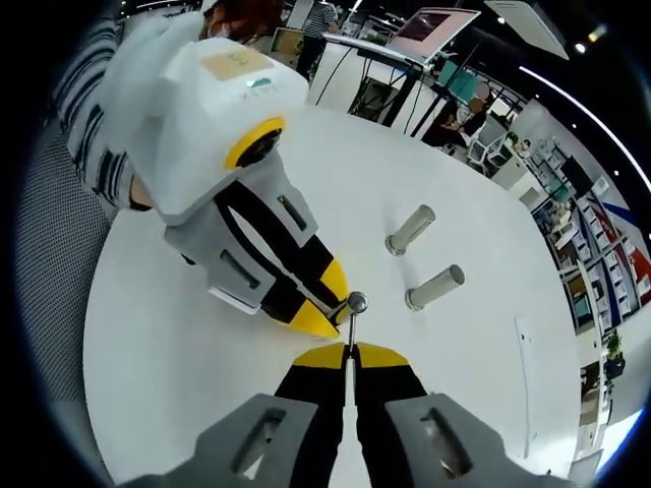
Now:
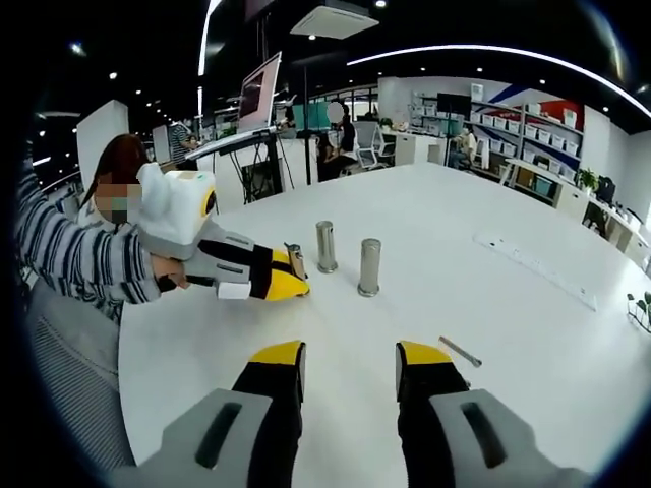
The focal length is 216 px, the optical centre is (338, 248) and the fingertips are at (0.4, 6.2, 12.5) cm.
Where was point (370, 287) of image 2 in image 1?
[418, 302]
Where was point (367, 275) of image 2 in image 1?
[425, 293]
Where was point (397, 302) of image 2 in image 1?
[429, 330]
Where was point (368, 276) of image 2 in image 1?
[426, 294]
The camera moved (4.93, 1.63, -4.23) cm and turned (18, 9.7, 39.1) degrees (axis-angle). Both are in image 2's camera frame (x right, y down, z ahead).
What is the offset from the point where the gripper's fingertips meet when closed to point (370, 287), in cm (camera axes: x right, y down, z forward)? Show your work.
In image 1: (418, 302)
Lens distortion: too large to triangulate
Depth by eye ~ 23.4 cm
Right of the camera = (x - centre x) * depth / focal length = (370 - 338) * 23.4 / 216 = 3.5 cm
Down from the camera = (y - centre y) * depth / focal length = (287 - 248) * 23.4 / 216 = 4.2 cm
Offset = (right, down, depth) - fingertips = (3.5, 4.2, 23.4) - (0.4, 6.2, 12.5) = (3.1, -2.0, 10.9) cm
Between the fingers? no
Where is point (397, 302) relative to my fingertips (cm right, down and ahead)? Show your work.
In image 1: (429, 330)
Lens distortion: too large to triangulate
Depth by eye ~ 22.9 cm
Right of the camera ~ 6.5 cm
Down from the camera ~ 6.0 cm
Offset = (right, down, depth) - fingertips = (6.5, 6.0, 22.9) - (0.4, 6.2, 12.5) = (6.1, -0.2, 10.4) cm
Between the fingers? no
